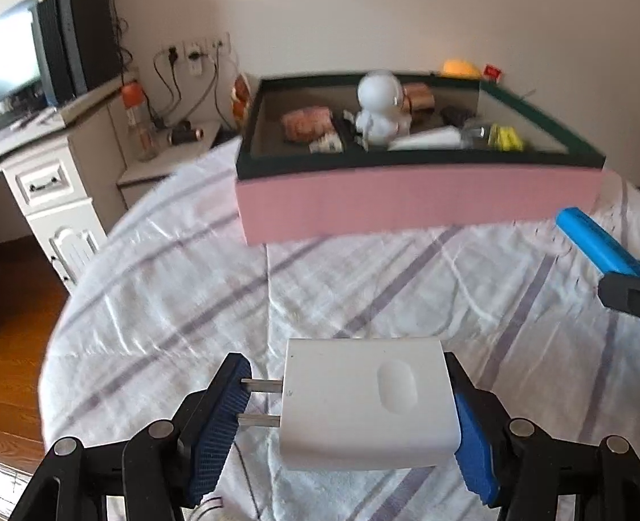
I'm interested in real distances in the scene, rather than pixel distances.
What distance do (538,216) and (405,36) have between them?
115.3cm

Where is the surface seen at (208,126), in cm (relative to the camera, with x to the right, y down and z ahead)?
(-40.8, -48.3, 116.7)

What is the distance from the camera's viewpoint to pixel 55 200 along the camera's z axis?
2.534 feet

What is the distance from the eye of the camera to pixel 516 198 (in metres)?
0.21

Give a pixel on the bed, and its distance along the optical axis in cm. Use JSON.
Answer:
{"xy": [357, 280], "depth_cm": 19.0}

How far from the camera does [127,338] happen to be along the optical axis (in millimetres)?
163

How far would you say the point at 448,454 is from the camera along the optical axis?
8.3 centimetres

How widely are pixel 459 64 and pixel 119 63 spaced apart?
1.18 meters

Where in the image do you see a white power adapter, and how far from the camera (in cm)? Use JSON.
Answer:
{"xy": [365, 404], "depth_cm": 8.7}

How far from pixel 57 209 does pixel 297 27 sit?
0.96 meters

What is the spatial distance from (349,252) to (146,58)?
1264 mm

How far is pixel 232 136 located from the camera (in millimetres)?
1156

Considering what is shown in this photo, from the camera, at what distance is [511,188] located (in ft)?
0.69

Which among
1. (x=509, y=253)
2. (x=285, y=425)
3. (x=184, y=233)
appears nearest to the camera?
(x=285, y=425)

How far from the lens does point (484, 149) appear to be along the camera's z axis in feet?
0.64

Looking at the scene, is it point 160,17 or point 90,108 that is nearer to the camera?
point 90,108

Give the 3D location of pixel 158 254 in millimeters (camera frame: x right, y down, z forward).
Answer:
(-106, -5, 214)

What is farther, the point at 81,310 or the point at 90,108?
the point at 90,108

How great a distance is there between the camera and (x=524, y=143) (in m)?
0.31
